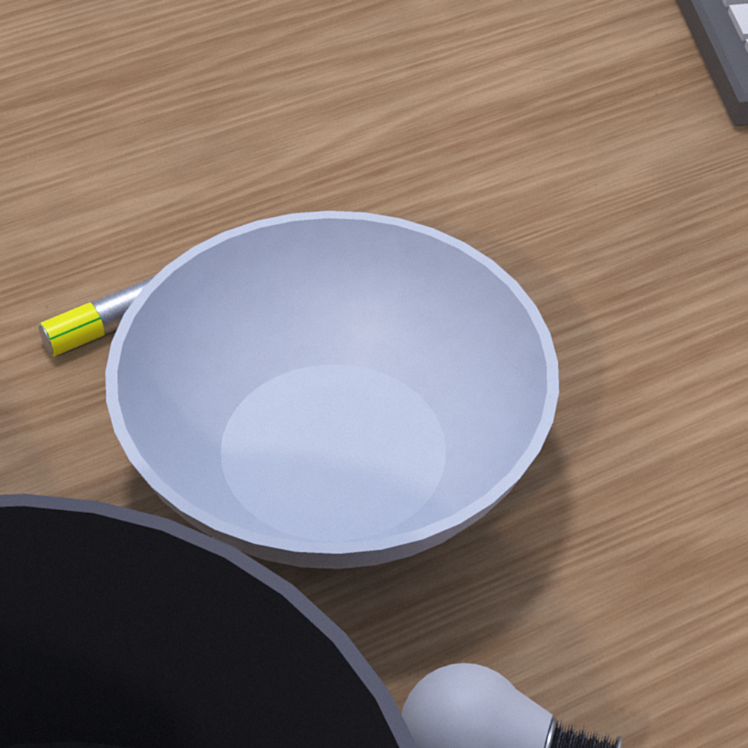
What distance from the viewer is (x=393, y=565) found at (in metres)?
0.435

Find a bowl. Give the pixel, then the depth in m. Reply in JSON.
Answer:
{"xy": [332, 387], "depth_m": 0.470}

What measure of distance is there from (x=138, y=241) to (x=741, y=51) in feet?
0.696

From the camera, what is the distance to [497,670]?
415 millimetres

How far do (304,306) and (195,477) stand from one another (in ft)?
0.212

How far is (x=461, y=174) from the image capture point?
535 millimetres

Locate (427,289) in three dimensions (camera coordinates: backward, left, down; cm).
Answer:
(-46.8, -1.5, -2.4)

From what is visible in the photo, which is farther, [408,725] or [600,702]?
[600,702]

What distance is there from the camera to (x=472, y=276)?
0.458 m

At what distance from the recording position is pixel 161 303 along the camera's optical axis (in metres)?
0.450

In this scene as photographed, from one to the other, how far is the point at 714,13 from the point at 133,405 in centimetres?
26.3

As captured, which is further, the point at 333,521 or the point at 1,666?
the point at 333,521

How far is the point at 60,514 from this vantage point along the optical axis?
0.329m

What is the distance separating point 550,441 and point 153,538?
16.4 centimetres

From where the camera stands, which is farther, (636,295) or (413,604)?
(636,295)

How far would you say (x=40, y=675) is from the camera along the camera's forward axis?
37.4 centimetres

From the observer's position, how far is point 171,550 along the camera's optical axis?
0.329 m

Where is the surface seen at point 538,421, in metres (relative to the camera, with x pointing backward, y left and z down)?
(-0.421, -0.042, 0.012)
